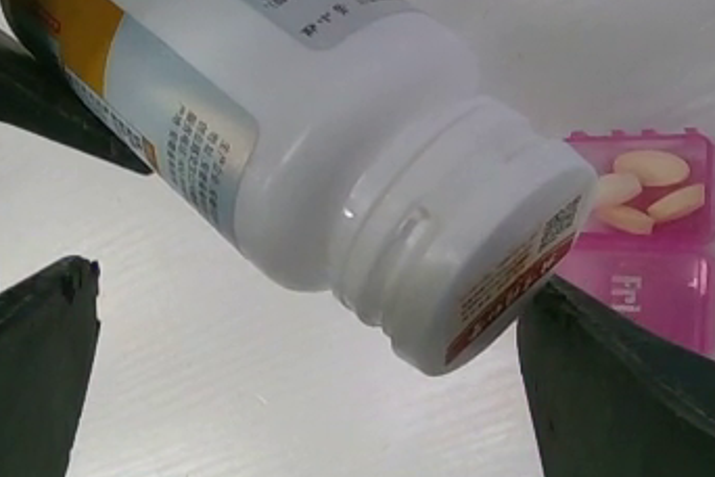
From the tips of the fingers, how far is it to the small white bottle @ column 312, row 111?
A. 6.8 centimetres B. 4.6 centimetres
B
